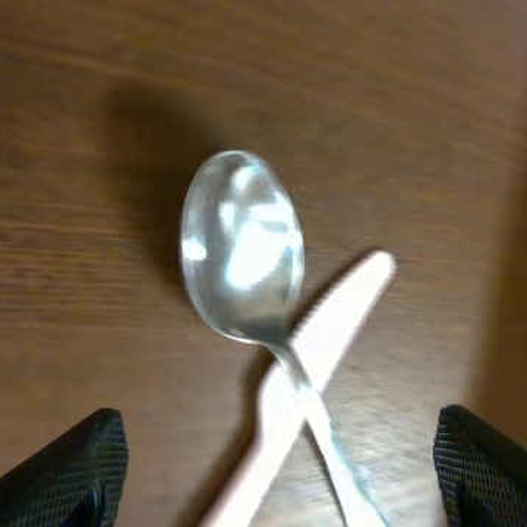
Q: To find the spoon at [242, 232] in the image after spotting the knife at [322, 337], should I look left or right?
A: left
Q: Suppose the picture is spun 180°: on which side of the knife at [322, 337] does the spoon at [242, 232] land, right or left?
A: right
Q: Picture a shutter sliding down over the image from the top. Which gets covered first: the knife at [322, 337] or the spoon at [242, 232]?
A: the spoon
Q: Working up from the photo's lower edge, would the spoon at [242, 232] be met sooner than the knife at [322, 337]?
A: no
